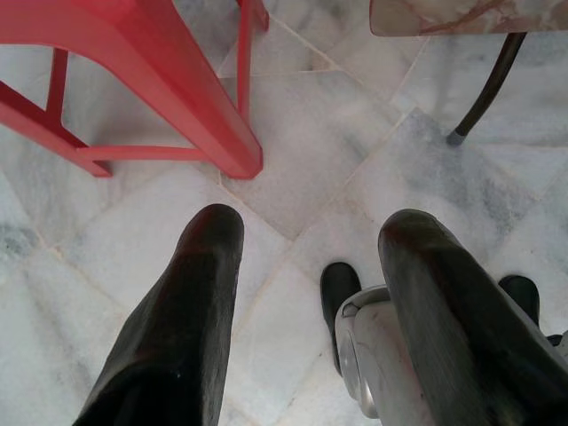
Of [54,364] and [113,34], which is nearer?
[113,34]

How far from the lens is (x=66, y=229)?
68.5 cm

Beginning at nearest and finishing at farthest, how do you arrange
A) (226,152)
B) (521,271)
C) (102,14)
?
(102,14), (226,152), (521,271)

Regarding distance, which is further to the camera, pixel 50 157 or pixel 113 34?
pixel 50 157

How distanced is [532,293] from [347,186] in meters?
0.356

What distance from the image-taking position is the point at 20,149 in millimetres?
710

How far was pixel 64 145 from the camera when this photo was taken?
56.3cm

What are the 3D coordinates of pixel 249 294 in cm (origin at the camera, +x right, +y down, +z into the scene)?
(-6.1, 14.5, 64.2)

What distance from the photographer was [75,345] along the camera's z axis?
2.173 feet

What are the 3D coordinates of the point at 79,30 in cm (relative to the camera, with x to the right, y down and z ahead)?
(-14.5, -13.0, 25.3)

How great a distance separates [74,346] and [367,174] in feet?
2.050

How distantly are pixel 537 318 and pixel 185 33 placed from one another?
26.69 inches

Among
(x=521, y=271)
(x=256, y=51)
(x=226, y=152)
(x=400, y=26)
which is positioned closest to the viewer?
(x=400, y=26)

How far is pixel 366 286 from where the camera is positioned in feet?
2.054

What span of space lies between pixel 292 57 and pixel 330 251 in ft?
1.231

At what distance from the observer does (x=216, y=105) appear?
17.28 inches

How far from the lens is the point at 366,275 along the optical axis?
2.061ft

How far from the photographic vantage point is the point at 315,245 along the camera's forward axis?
0.641m

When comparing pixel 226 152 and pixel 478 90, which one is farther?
pixel 478 90

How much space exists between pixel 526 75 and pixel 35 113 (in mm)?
824

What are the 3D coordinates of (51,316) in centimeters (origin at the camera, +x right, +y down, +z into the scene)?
(-43.7, 19.4, 67.2)

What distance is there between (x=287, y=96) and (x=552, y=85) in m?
0.478

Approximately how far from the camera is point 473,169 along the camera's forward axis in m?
0.636
